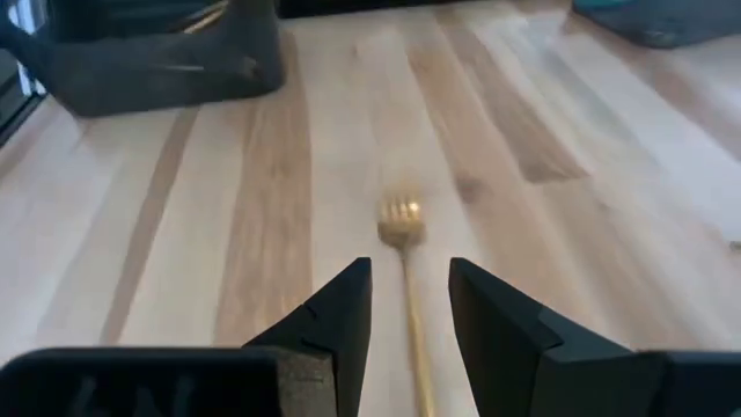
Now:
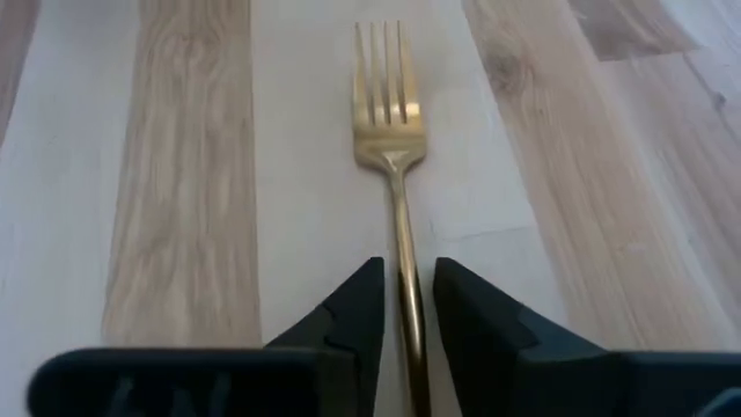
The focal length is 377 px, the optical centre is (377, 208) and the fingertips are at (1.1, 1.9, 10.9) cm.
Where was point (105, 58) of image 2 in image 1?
[222, 179]
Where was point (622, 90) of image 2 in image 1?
[542, 200]
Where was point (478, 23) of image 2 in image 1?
[453, 163]
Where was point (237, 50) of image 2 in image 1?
[302, 176]
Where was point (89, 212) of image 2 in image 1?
[211, 267]
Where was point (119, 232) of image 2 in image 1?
[227, 278]
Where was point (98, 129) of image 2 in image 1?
[217, 220]
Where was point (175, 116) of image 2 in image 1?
[262, 213]
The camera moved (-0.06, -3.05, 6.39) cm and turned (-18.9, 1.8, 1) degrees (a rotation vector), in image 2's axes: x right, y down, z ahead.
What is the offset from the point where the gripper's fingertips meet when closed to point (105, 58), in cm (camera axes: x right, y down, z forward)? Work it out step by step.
In image 1: (222, 179)
Lens distortion: small
Corrected for the turn = (222, 179) rotated by (18.9, -1.8, -1) degrees = (192, 47)
Parallax in x = 192 - 105 = 87 px
Pixels from centre = 192 - 377 = -185 px
Depth = (focal length * move right - pixels from centre * move ahead) / parallax = (377 * (-0.06) - (-185) * 6.39) / 87 = (-22.62 - (-1182.15)) / 87 = 1159.53 / 87 = 13.3 cm
Right of the camera ~ -9.7 cm
Down from the camera ~ -5.4 cm
From the fingertips = (right, down, depth) - fingertips = (-9.7, -5.4, 13.3) - (1.1, 1.9, 10.9) = (-10.8, -7.3, 2.4) cm
If I closed now, would that point be between the fingertips? no
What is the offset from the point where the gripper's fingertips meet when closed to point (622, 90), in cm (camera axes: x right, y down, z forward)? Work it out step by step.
In image 1: (542, 200)
Lens distortion: small
Corrected for the turn = (542, 200) rotated by (18.9, -1.8, -1) degrees = (537, 68)
Parallax in x = 537 - 622 = -85 px
Pixels from centre = 537 - 377 = 160 px
Depth = (focal length * move right - pixels from centre * move ahead) / parallax = (377 * (-0.06) - 160 * 6.39) / (-85) = (-22.62 - 1022.4) / (-85) = -1045.02 / (-85) = 12.3 cm
Right of the camera = (x - centre x) * depth / focal length = (622 - 377) * 12.3 / 377 = 8.0 cm
Down from the camera = (y - centre y) * depth / focal length = (90 - 208) * 12.3 / 377 = -3.8 cm
From the fingertips = (right, down, depth) - fingertips = (8.0, -3.8, 12.3) - (1.1, 1.9, 10.9) = (6.9, -5.7, 1.4) cm
If I closed now, would that point be between the fingertips? no
